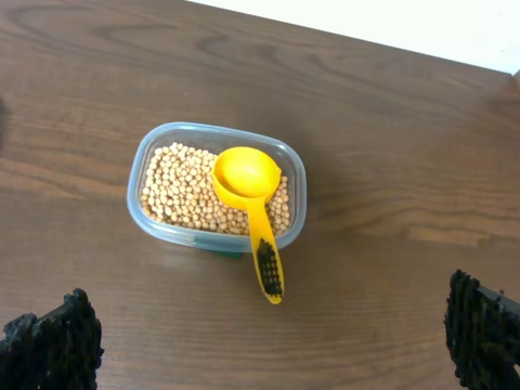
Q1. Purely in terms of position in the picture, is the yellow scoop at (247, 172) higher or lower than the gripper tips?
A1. higher

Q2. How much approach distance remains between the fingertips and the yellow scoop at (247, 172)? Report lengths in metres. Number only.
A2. 0.254

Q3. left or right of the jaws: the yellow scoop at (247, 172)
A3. left

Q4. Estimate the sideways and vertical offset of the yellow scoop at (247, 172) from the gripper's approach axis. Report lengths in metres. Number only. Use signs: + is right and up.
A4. [-0.016, -0.055]

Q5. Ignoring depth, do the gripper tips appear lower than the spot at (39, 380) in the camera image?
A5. no

